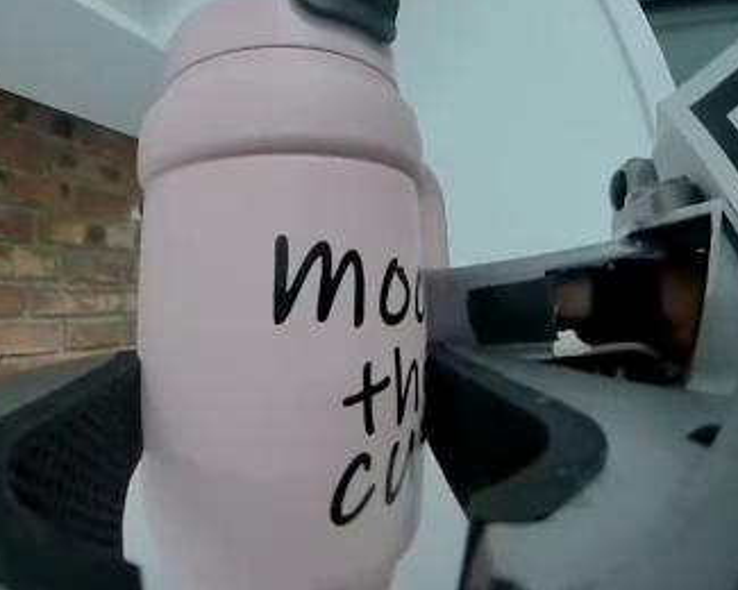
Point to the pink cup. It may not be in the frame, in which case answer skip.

(275, 250)

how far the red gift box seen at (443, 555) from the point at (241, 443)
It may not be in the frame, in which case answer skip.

skip

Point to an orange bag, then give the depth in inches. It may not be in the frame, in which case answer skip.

skip

